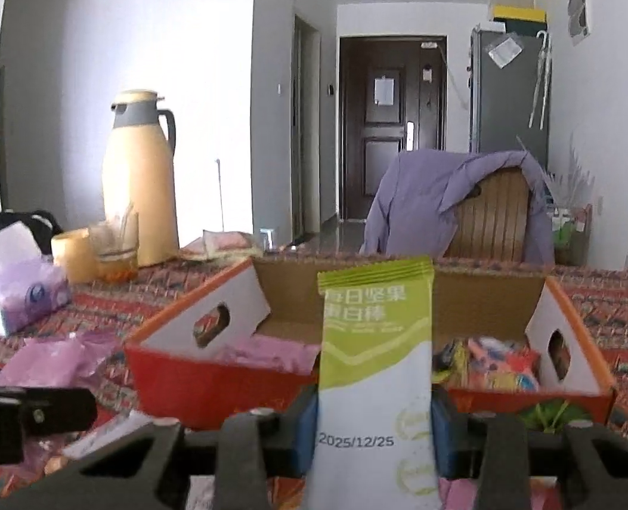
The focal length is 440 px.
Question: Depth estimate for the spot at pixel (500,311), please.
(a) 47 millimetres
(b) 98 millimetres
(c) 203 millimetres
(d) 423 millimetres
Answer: d

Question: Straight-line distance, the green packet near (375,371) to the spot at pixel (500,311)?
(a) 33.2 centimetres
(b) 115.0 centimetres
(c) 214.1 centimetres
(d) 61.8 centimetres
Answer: a

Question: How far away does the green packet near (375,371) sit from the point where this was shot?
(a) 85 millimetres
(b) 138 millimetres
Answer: b

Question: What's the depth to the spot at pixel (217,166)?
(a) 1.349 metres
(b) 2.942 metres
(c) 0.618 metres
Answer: b

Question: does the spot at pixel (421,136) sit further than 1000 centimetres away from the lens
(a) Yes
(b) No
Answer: b

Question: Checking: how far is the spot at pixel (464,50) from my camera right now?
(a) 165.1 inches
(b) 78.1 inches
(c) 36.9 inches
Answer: a

